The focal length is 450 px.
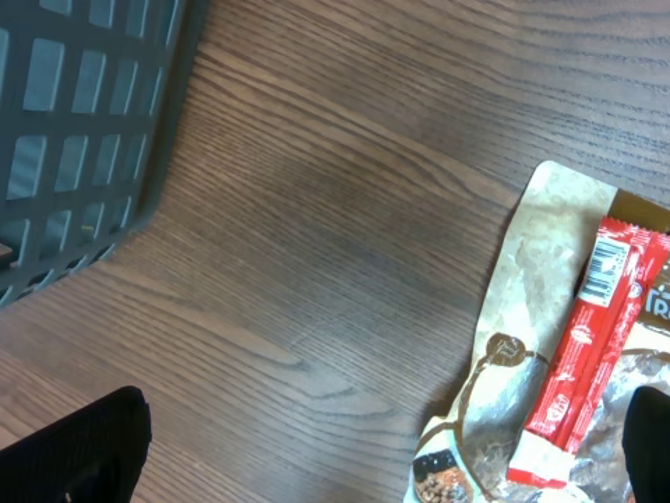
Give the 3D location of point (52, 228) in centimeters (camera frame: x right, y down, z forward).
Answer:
(-12.7, -1.0, 21.8)

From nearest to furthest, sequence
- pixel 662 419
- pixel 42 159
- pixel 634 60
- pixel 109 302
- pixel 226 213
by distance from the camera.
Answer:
pixel 662 419
pixel 42 159
pixel 634 60
pixel 226 213
pixel 109 302

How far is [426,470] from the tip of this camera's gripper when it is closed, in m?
0.214

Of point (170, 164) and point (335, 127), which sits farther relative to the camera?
point (170, 164)

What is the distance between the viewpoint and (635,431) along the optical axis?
7.5 centimetres

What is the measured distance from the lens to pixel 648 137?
22.3cm

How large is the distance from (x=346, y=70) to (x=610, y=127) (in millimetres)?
149

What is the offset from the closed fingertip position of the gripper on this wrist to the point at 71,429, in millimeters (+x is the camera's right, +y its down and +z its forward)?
(-52, -4, -15)

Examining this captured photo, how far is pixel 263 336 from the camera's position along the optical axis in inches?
12.49

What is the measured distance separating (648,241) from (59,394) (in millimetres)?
430

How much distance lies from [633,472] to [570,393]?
16.5 centimetres

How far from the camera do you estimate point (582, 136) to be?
0.232m

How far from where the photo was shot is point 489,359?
266mm

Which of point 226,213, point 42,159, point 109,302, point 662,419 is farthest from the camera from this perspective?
point 109,302

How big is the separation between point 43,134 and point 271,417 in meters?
0.229

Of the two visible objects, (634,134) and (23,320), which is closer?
(634,134)

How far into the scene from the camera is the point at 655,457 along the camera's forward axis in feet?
0.231

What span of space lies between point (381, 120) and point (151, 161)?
139 millimetres

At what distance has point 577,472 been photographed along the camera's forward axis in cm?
24.3

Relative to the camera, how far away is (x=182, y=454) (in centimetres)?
36.3

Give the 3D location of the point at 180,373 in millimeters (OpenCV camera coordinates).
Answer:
(-112, 90, 345)

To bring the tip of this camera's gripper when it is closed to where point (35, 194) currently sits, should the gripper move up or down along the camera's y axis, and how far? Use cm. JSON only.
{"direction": "up", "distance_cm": 5.7}

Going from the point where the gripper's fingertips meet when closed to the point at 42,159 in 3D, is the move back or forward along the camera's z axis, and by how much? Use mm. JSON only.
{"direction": "forward", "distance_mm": 96}

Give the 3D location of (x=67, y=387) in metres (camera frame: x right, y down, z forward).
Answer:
(-0.212, 0.109, 0.381)

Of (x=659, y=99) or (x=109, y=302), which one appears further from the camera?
(x=109, y=302)

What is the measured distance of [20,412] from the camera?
1.318 feet

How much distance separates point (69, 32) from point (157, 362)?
24.1 cm
